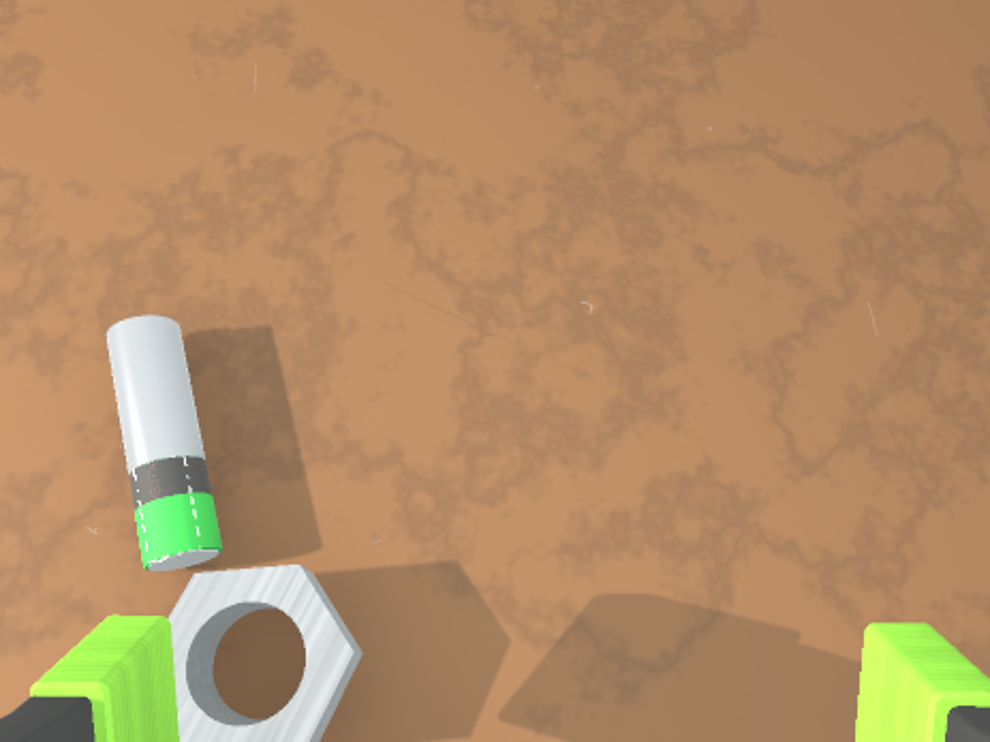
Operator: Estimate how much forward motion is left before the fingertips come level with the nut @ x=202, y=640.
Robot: 1.1 inches
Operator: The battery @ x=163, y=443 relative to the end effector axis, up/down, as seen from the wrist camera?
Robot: up: 1.0 inches
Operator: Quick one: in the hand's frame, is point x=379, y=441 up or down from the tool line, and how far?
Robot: up: 0.9 inches
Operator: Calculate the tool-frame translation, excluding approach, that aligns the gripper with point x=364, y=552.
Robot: left: 1.2 inches and up: 0.1 inches
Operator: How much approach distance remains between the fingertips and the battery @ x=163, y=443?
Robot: 1.7 inches
